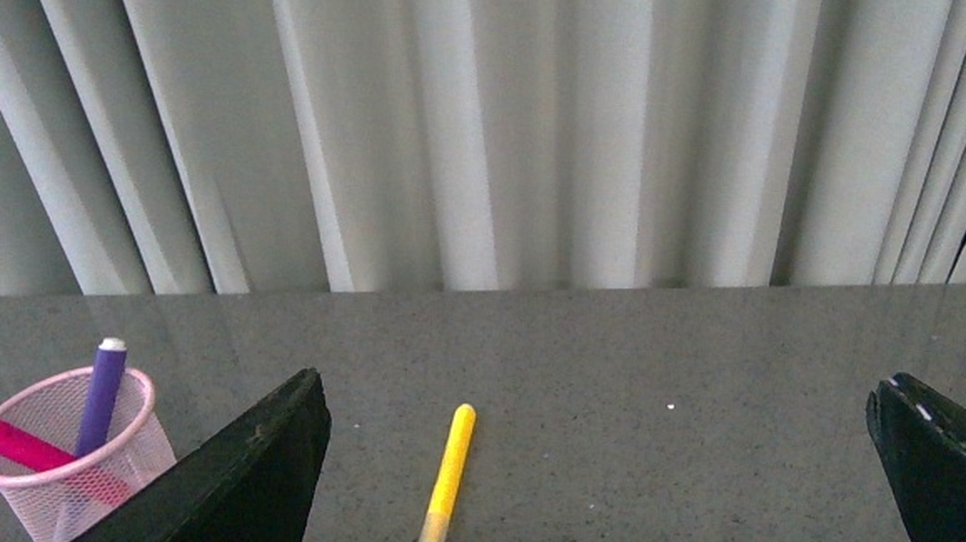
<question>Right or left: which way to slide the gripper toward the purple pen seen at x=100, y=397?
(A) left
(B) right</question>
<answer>(A)</answer>
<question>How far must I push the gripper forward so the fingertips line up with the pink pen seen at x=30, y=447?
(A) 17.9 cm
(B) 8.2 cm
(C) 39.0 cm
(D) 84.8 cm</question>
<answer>(A)</answer>
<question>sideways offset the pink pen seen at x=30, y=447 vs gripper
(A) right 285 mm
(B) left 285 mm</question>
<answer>(B)</answer>
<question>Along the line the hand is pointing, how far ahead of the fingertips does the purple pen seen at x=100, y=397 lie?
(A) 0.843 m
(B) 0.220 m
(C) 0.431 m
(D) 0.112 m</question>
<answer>(B)</answer>
